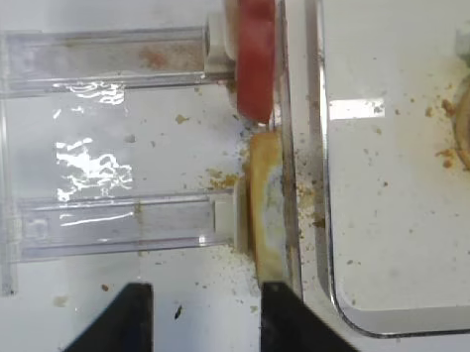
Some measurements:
Weighing the tomato slice at column 256, row 32 against the tray at column 425, row 252, the one closer to the hand is the tomato slice.
